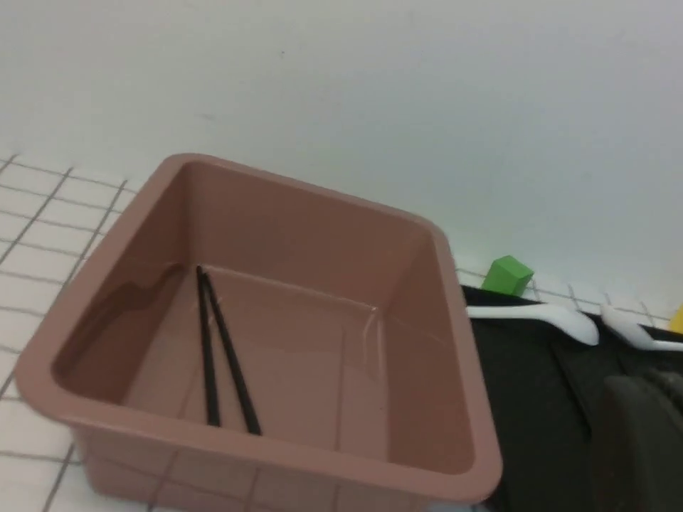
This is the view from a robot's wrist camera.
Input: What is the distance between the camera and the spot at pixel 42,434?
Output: 36 centimeters
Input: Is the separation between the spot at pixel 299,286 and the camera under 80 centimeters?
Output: Yes
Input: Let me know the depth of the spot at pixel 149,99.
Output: 58 centimeters
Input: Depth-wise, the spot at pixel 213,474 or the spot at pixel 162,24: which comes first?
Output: The spot at pixel 213,474
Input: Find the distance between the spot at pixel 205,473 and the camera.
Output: 30 centimeters
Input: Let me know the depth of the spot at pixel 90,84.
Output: 58 centimeters
